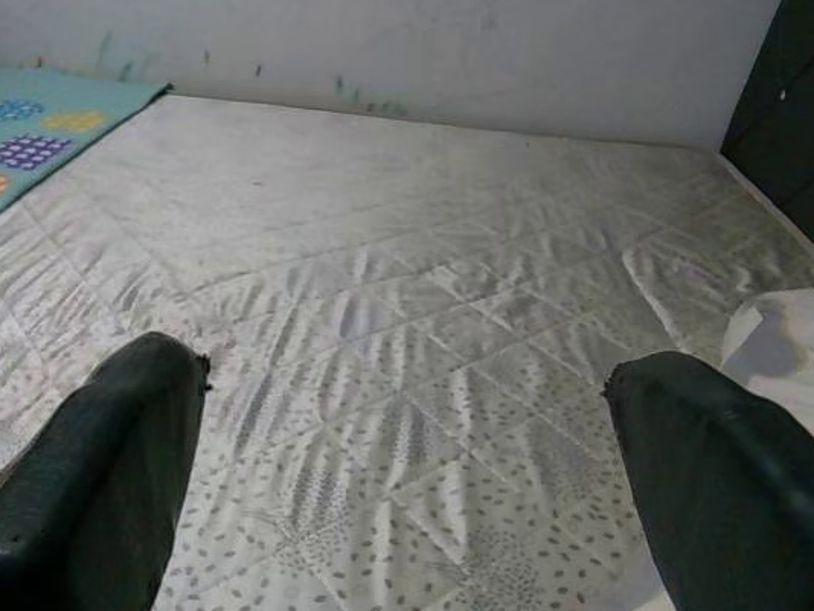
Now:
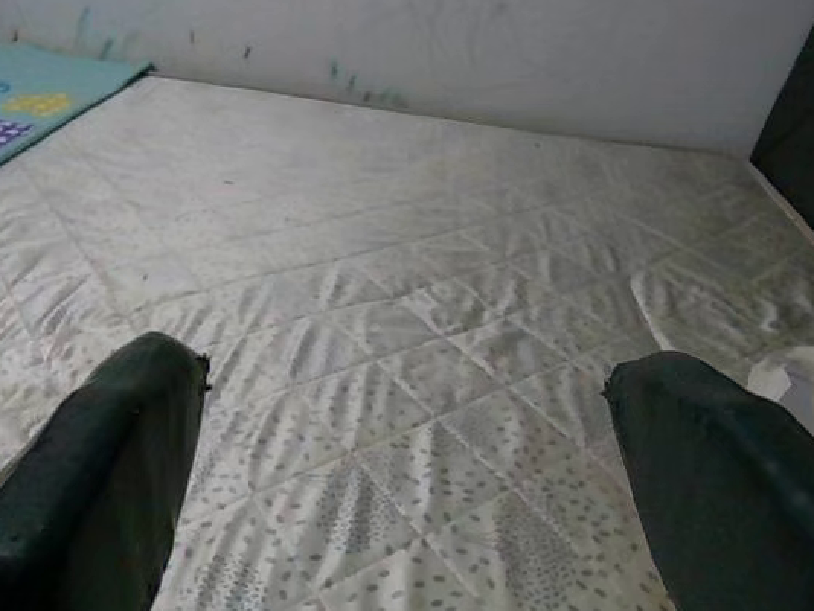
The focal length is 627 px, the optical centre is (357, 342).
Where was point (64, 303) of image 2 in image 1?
[135, 285]
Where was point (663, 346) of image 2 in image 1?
[653, 305]
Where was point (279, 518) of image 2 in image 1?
[349, 441]
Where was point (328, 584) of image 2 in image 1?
[397, 486]
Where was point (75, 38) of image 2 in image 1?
[98, 62]
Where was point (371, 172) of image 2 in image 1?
[383, 172]
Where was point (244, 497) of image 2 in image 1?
[318, 426]
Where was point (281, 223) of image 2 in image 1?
[311, 215]
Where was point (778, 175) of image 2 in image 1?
[742, 164]
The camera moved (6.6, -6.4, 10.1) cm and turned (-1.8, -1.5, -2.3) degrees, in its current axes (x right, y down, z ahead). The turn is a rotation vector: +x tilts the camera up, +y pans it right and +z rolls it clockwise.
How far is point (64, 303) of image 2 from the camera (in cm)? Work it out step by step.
Same point in image 1: (135, 285)
Lens distortion: small
Without the rotation = (135, 285) rotated by (1.8, 1.5, 2.3) degrees = (155, 257)
Parallax in x = 155 − 64 = 91 px
Pixels from centre = 155 − 357 = -202 px
Depth = (focal length × move right − pixels from centre × move ahead) / parallax = (627 × 6.6 − (-202) × 10.1) / 91 = (4138.2 − (-2040.2)) / 91 = 6178.4 / 91 = 67.9 cm
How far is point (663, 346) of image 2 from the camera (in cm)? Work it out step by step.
Same point in image 1: (653, 305)
Lens distortion: small
Without the rotation = (653, 305) rotated by (1.8, 1.5, 2.3) degrees = (676, 297)
Parallax in y = 297 − 346 = -49 px
Pixels from centre = 297 − 342 = -45 px
Depth = (focal length × move down − pixels from centre × move ahead) / parallax = (627 × (-6.4) − (-45) × 10.1) / (-49) = (-4012.8 − (-454.5)) / (-49) = -3558.3 / (-49) = 72.6 cm
